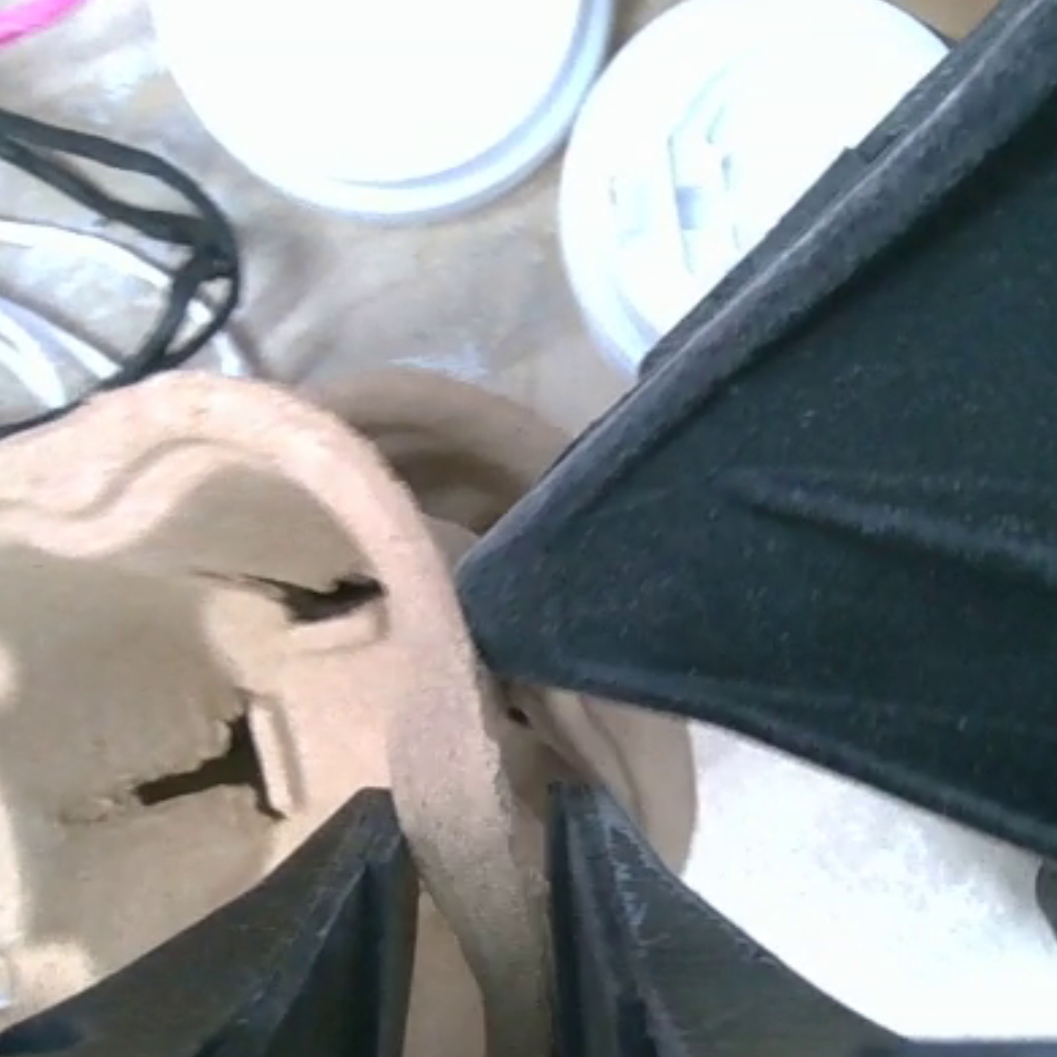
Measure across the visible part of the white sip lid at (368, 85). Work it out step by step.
Physical span ≈ 7.8 cm
Edges: (179, 85), (590, 85)
Span in pixels = 590 - 179 = 411 px
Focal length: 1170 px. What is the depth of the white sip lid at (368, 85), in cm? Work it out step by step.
Distance = focal length · physical span / span in pixels = 1170 · 7.8 / 411 = 22.2 cm
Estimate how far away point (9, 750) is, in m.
0.17
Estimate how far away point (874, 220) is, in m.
0.07
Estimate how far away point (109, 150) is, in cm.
24.0
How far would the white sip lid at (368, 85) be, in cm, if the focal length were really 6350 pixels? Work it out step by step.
Distance = focal length · physical span / span in pixels = 6350 · 7.8 / 411 = 120.5 cm
